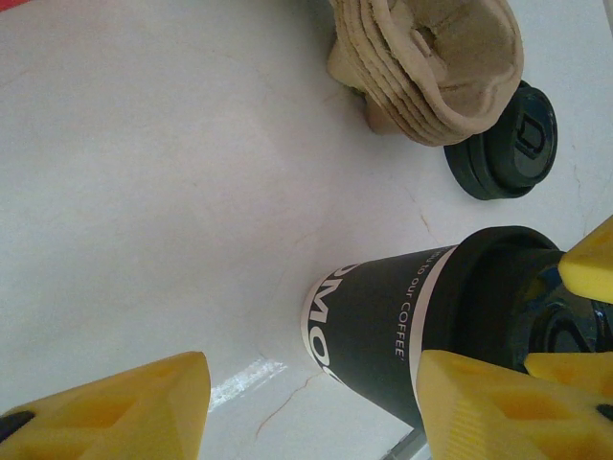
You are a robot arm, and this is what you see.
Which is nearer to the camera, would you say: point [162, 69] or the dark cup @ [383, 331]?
The dark cup @ [383, 331]
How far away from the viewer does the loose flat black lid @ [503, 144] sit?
25.6 cm
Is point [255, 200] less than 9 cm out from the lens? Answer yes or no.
No
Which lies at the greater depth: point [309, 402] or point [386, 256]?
Point [386, 256]
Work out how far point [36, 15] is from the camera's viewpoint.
15.9 cm
